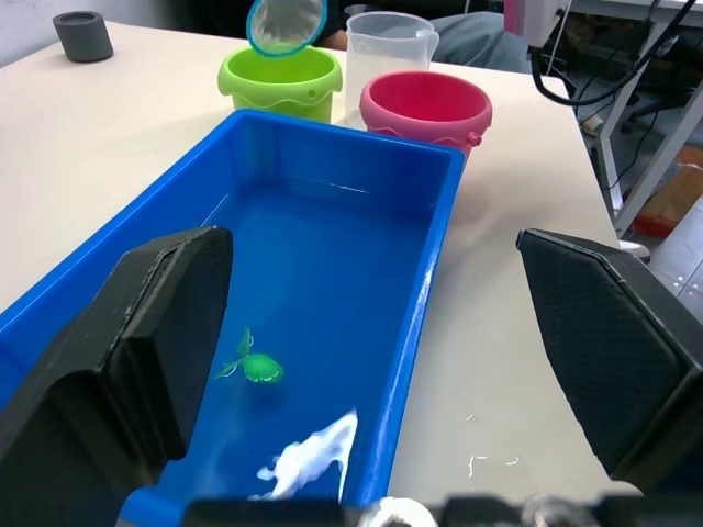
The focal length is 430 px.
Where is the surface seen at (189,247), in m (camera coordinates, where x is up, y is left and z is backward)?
(0.002, 0.028, -0.074)

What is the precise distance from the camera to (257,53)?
42.5cm

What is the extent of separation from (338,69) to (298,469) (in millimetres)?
340

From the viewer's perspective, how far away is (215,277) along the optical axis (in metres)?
0.084

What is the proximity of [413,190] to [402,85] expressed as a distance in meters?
0.128

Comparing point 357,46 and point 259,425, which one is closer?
point 259,425

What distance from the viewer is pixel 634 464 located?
0.066 meters

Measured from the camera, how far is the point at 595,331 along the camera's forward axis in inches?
2.81

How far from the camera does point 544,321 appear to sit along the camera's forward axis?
0.294ft

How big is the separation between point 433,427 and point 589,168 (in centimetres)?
35.8

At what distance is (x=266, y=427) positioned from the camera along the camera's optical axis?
229mm

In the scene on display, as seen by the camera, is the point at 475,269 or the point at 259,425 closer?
the point at 259,425

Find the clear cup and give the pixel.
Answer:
[390, 45]

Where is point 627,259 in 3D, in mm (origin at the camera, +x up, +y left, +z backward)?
(0, -47, -72)

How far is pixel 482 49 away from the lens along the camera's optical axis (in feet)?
3.264

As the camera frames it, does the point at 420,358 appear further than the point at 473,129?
No

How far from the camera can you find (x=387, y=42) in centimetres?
43.4

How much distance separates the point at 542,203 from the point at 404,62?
20.1 centimetres
